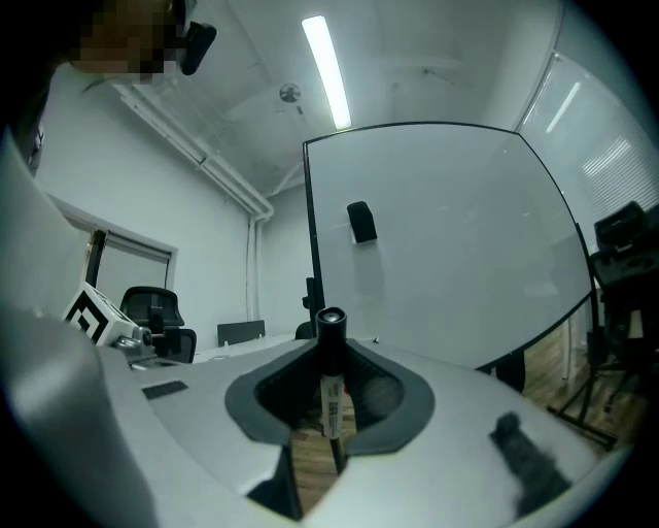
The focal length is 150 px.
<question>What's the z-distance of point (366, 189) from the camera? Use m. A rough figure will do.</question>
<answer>around 0.43 metres</answer>
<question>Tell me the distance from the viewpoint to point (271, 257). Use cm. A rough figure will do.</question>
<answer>around 254 centimetres</answer>
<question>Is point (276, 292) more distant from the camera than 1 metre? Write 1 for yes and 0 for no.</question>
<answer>1</answer>
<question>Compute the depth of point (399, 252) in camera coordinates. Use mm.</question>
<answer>around 369 millimetres</answer>
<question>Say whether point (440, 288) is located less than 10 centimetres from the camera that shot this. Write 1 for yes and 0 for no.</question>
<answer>0</answer>
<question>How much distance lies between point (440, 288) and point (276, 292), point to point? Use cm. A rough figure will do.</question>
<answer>around 237 centimetres</answer>
